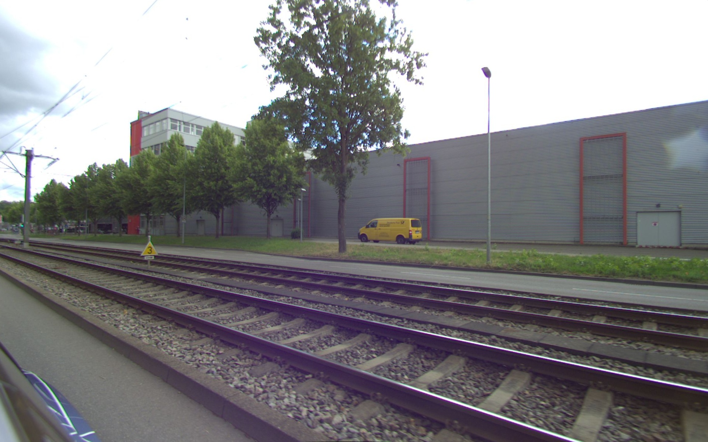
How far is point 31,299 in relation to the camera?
25.8 ft

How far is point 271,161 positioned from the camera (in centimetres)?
3441

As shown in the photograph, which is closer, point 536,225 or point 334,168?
point 334,168

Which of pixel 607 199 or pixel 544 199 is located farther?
pixel 544 199

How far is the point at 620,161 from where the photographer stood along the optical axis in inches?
1001

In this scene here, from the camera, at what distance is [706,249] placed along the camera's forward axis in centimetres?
2173

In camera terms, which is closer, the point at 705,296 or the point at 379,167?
the point at 705,296

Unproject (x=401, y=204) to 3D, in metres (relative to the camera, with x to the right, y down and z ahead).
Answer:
(5.15, -1.44, 35.80)

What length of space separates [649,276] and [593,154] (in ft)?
57.7

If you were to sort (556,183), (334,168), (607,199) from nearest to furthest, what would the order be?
1. (334,168)
2. (607,199)
3. (556,183)

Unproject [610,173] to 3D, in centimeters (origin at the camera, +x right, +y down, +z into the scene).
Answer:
(1825, -312, 2566)

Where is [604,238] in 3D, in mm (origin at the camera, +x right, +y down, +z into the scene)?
(17932, 1312, 25820)

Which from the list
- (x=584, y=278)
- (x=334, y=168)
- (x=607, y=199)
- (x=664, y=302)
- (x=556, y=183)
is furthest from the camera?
(x=556, y=183)

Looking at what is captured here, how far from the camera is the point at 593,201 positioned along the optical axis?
86.2 ft

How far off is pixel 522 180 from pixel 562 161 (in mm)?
3019

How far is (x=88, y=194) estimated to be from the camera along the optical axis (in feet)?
189

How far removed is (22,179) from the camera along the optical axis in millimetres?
29054

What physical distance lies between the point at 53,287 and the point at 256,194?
86.4ft

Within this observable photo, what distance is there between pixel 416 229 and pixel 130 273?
1907cm

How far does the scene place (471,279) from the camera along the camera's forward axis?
41.6ft

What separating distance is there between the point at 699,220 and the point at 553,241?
26.8ft

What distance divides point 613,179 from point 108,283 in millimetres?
29758

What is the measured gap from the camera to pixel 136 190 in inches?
2049
